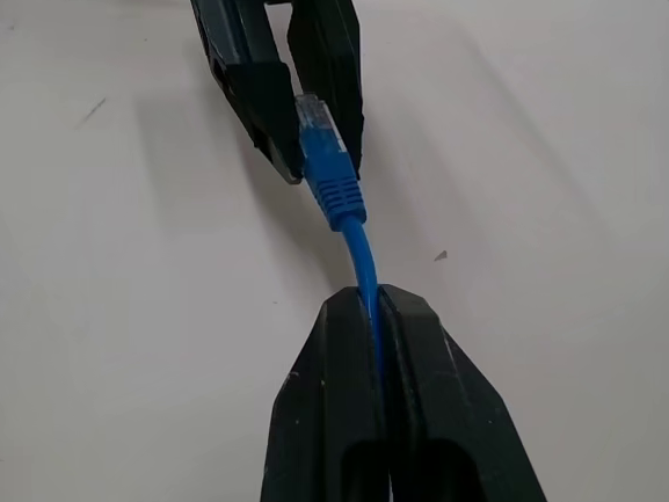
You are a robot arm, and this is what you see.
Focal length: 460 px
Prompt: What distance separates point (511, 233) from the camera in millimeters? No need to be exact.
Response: Its depth is about 188 mm.

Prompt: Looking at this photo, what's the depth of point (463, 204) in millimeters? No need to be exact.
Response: That's 191 mm.

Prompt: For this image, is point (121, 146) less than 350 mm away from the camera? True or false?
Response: True.

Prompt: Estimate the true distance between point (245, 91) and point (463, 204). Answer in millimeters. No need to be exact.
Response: Roughly 106 mm in a straight line.

